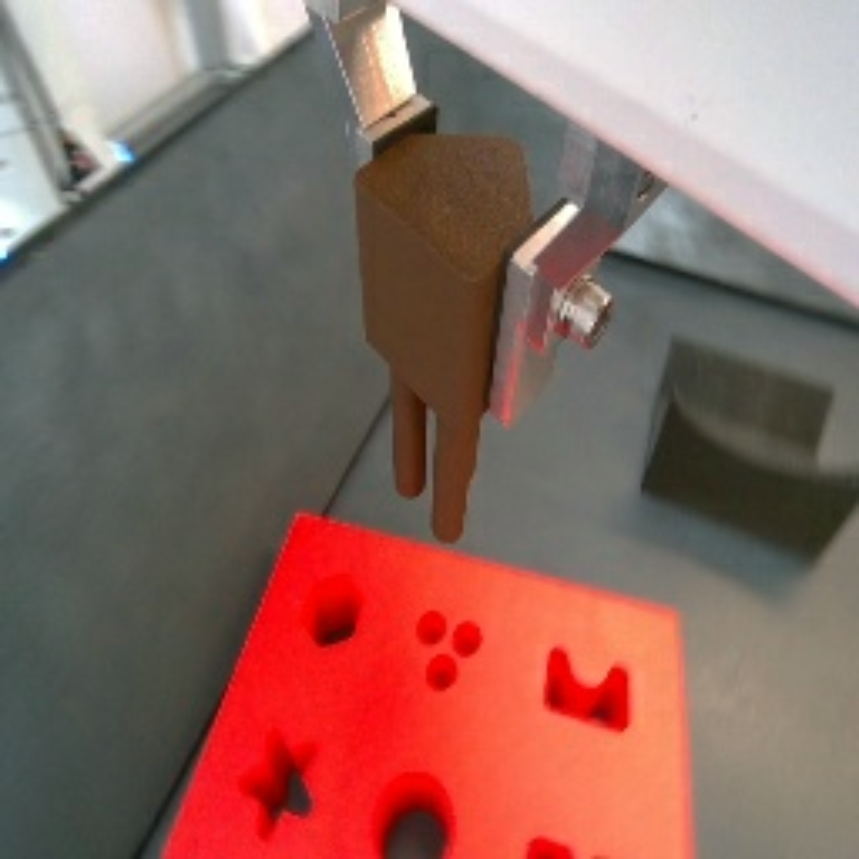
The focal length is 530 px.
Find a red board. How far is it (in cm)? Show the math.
Pixel: (535, 716)
Endpoints: (229, 687), (682, 687)
Apparent size = 682 − 229 = 453 px
Real size ≈ 23.7 cm
Distance = focal length × real size / apparent size = 530 × 23.7 / 453 = 27.7 cm
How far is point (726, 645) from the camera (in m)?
0.332
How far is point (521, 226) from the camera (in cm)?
11.5
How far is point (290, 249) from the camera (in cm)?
40.3
